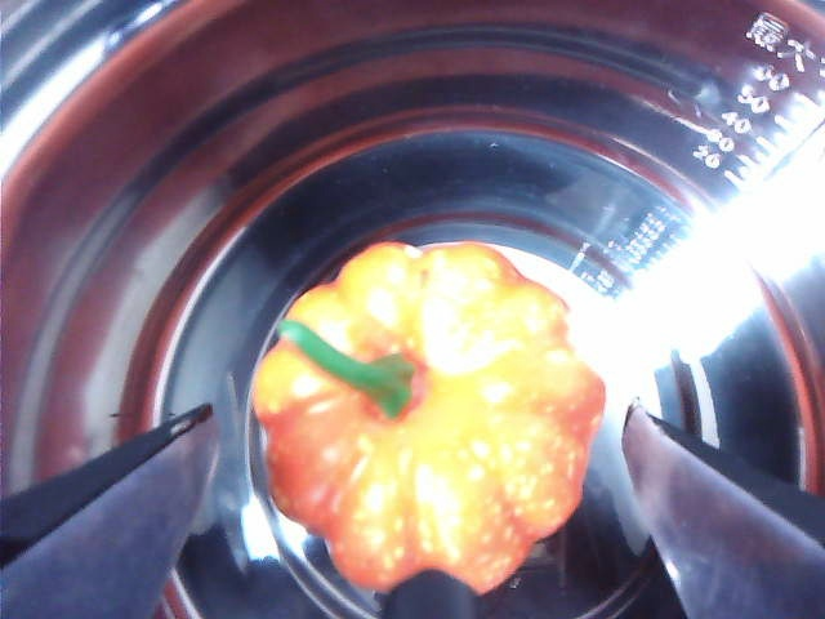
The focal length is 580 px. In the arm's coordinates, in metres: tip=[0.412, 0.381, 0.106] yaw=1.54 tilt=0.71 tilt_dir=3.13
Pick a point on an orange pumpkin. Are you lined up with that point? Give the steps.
Orange pumpkin: pixel (432, 413)
Spot straight below the gripper: (422, 420)
Gap right in the picture ≈ 0.002 m
Gap up in the picture ≈ -0.002 m
Picture right, in the arm's axes = (cos(yaw), sin(yaw)) = (cos(1.54), sin(1.54)) = (0.031, 1.000)
Picture up, in the arm's axes = (-sin(yaw), cos(yaw)) = (-1.000, 0.031)
Move = gap right × picture right + gap up × picture up = 0.002 × (0.031, 1.000) + (-0.002) × (-1.000, 0.031) = (0.002, 0.002) m
Goal = tip + move = (0.412, 0.381) + (0.002, 0.002) = (0.414, 0.383) m
Distance to move = √(0.002² + 0.002²) = 0.003 m
Lined up (within 0.02 m)? 0.003 < 0.02, so yes
